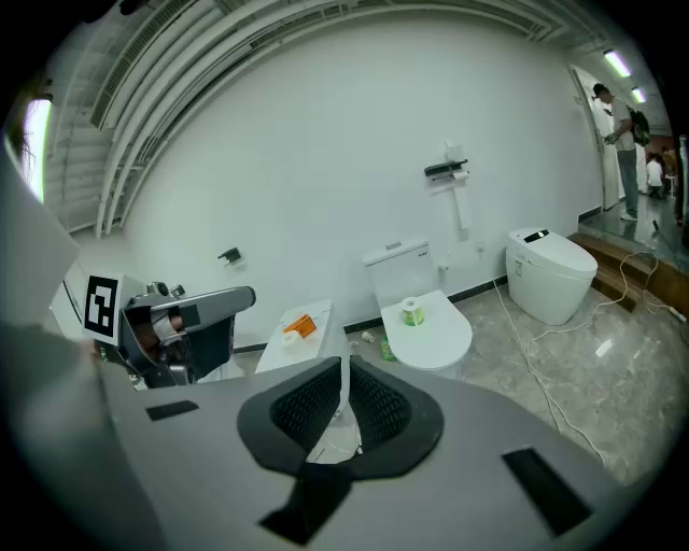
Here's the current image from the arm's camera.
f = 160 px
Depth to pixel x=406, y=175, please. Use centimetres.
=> 93.2 centimetres
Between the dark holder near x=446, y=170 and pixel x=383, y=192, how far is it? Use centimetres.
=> 45.1 centimetres
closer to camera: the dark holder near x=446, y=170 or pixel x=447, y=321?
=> Pixel x=447, y=321
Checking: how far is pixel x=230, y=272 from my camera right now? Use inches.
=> 51.6 inches
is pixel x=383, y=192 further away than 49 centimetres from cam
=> Yes
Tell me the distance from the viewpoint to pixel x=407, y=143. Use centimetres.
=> 84.8 centimetres
